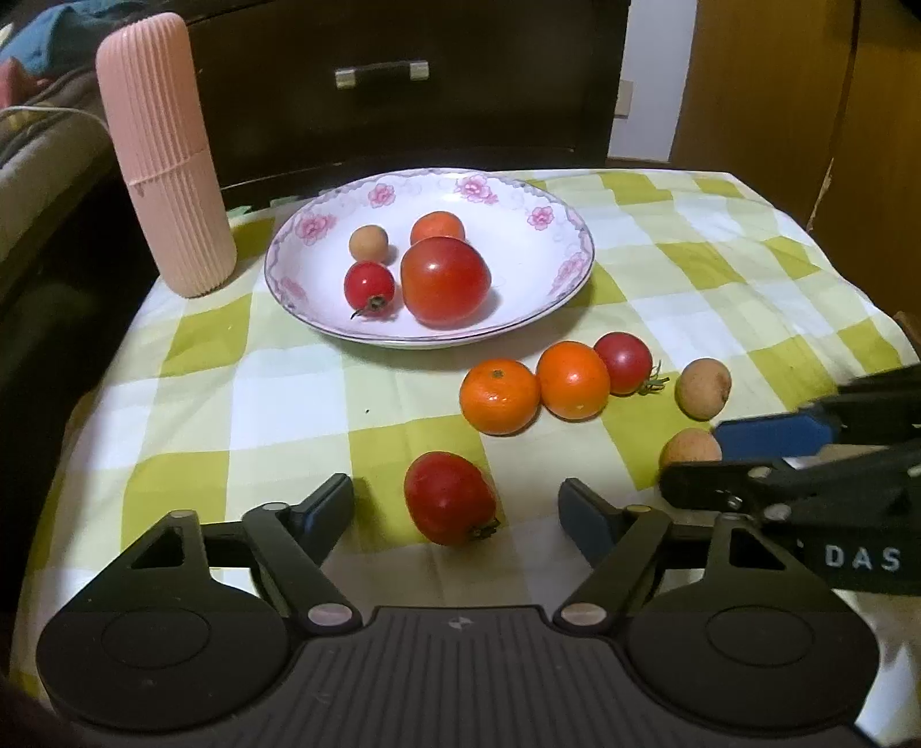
Operator: Imagine someone sliding the tall pink ribbed case @ <166, 155> over to the red tomato @ <451, 497>. Right or left, in the image?
Robot: right
Operator: To be horizontally centred in the wrist-camera photo, does the cherry tomato @ <624, 362> need to move right or left?
Robot: left
Operator: Consider the tall pink ribbed case @ <166, 155>. Is the big tomato @ <444, 282> to its right or its left in the image?
Robot: right
Operator: As the camera sees it, how much left or right, up or down, and forward or back does the white flowered plate @ <564, 229> need to travel to get to the cherry tomato @ <624, 362>?
Robot: 11 mm to the right, 84 mm down, 57 mm back
